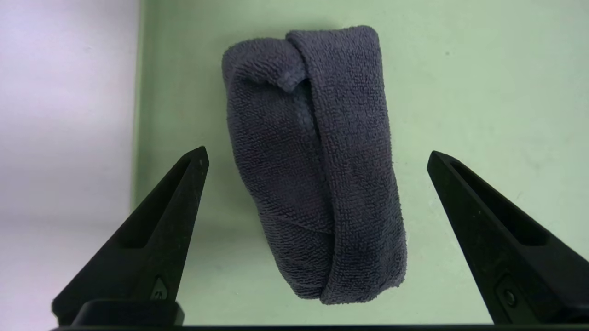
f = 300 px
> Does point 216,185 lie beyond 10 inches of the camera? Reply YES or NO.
NO
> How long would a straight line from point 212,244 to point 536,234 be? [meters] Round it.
0.14 meters
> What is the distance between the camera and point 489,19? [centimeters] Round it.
16 centimeters
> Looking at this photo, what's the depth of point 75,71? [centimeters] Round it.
15 centimeters
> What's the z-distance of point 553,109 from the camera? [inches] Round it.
6 inches
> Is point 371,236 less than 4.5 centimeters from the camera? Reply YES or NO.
NO
